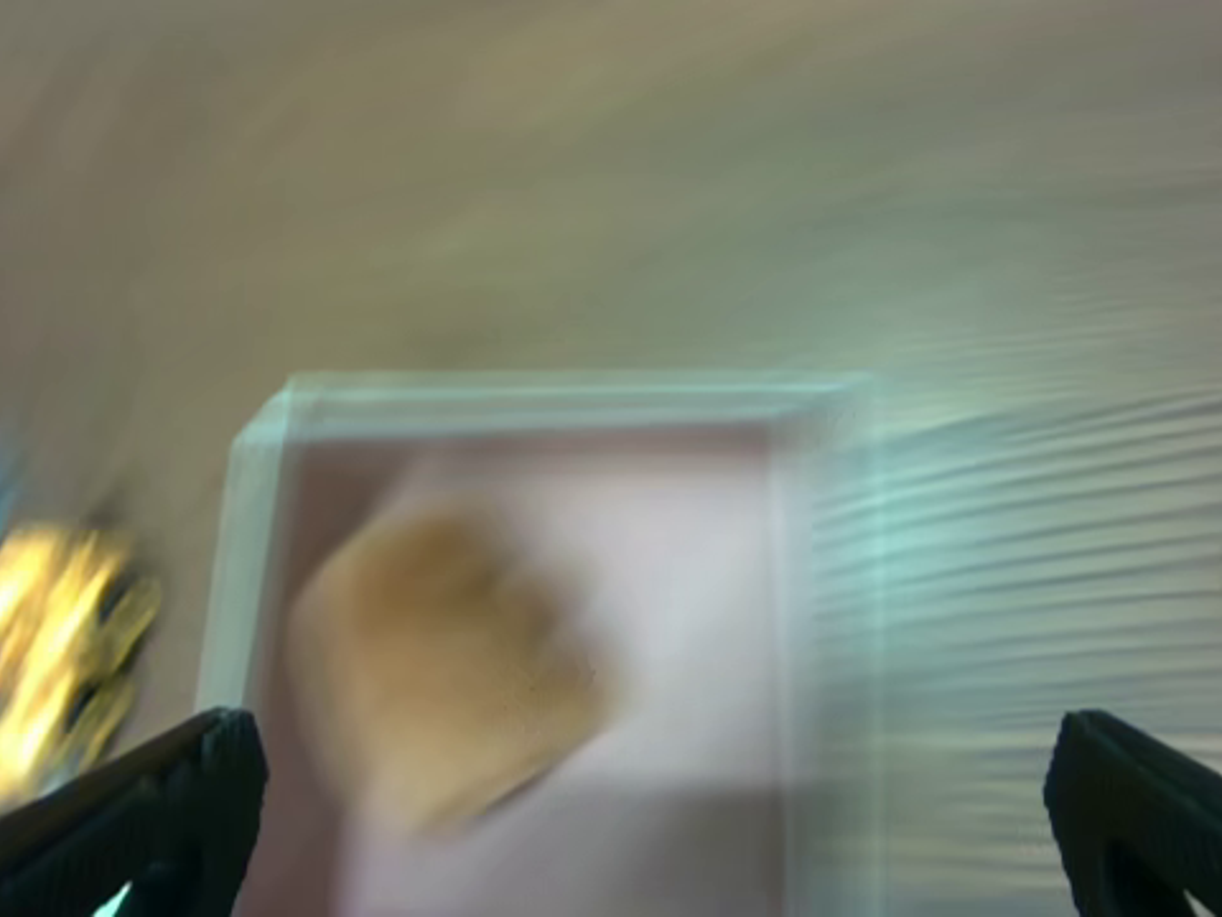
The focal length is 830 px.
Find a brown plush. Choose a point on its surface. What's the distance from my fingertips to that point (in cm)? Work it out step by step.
Where the fingertips would meet: pixel (640, 758), depth ≈ 9.5 cm
Brown plush: pixel (449, 691), depth ≈ 27.3 cm
Forward = object depth − fingertip depth = 27.3 − 9.5 = 17.8 cm
Right of the fingertips ≈ -6.4 cm
Down from the fingertips ≈ 4.3 cm
Total distance = √(forward² + right² + down²) = √(17.8² + (-6.4)² + 4.3²) = 19.4 cm
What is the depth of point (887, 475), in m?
0.331
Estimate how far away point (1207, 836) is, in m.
0.067
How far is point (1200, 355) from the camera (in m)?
0.319
